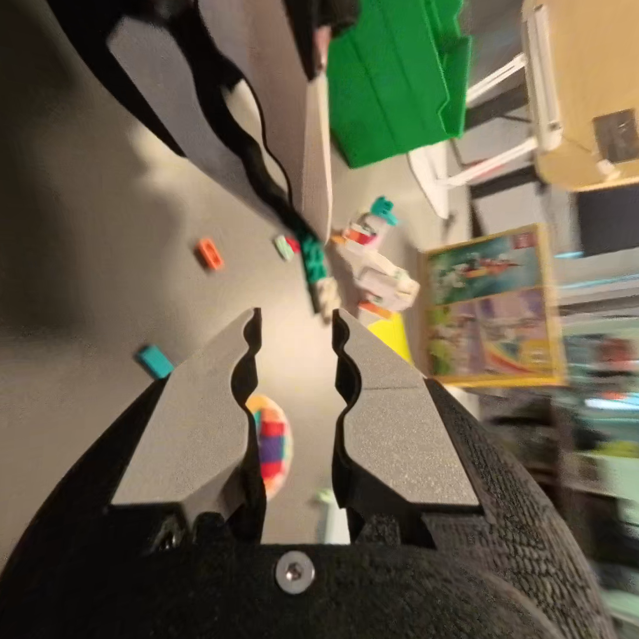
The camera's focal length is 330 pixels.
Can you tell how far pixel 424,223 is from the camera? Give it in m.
around 0.54 meters
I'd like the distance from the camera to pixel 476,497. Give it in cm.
around 6 centimeters
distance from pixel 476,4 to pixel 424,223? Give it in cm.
around 270 centimeters
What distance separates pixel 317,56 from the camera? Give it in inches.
around 4 inches
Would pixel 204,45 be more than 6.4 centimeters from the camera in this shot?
yes
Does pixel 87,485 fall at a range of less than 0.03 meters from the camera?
no
